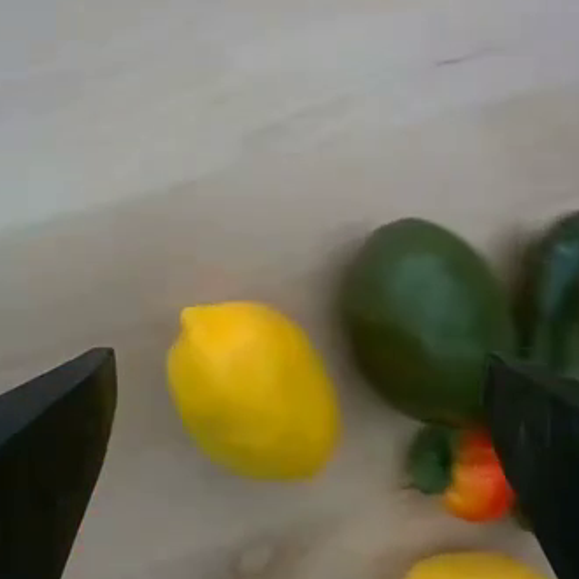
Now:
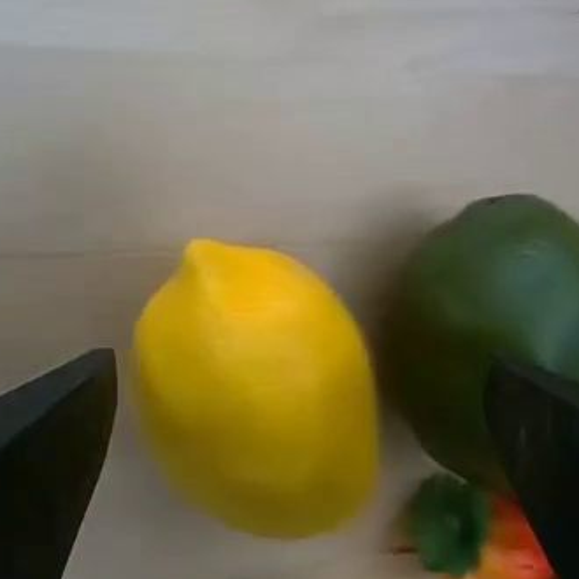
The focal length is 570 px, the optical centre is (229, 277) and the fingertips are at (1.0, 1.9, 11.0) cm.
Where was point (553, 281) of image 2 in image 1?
[427, 279]
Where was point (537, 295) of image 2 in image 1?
[420, 295]
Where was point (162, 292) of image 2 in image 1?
[173, 342]
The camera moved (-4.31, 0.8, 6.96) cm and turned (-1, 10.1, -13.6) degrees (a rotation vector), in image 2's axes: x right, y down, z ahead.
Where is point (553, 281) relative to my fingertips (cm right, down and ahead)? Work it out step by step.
Match in image 1: (427, 279)
Lens distortion: small
Corrected for the turn = (427, 279) rotated by (1, -10.1, 13.6) degrees = (316, 302)
Disparity in x = 316 - 553 = -237 px
Pixels from centre = 316 - 229 = 87 px
Depth = (focal length × move right - pixels from centre × move ahead) / disparity = (570 × (-4.31) - 87 × 6.96) / (-237) = (-2456.7 - 605.52) / (-237) = -3062.22 / (-237) = 12.9 cm
Right of the camera = (x - centre x) × depth / focal length = (553 - 229) × 12.9 / 570 = 7.3 cm
Down from the camera = (y - centre y) × depth / focal length = (281 - 277) × 12.9 / 570 = 0.1 cm
From the fingertips = (right, down, depth) - fingertips = (7.3, 0.1, 12.9) - (1.0, 1.9, 11.0) = (6.3, -1.8, 1.9) cm
Would the fingertips close on that exact spot? no
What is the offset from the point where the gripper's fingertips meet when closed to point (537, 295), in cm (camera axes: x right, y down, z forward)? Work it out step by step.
Match in image 1: (420, 295)
Lens distortion: small
Corrected for the turn = (420, 295) rotated by (1, -10.1, 13.6) degrees = (306, 316)
Disparity in x = 306 - 537 = -231 px
Pixels from centre = 306 - 229 = 77 px
Depth = (focal length × move right - pixels from centre × move ahead) / disparity = (570 × (-4.31) - 77 × 6.96) / (-231) = (-2456.7 - 535.92) / (-231) = -2992.62 / (-231) = 13.0 cm
Right of the camera = (x - centre x) × depth / focal length = (537 - 229) × 13.0 / 570 = 7.0 cm
Down from the camera = (y - centre y) × depth / focal length = (295 - 277) × 13.0 / 570 = 0.4 cm
From the fingertips = (right, down, depth) - fingertips = (7.0, 0.4, 13.0) - (1.0, 1.9, 11.0) = (6.0, -1.5, 2.0) cm
Would the fingertips close on that exact spot? no
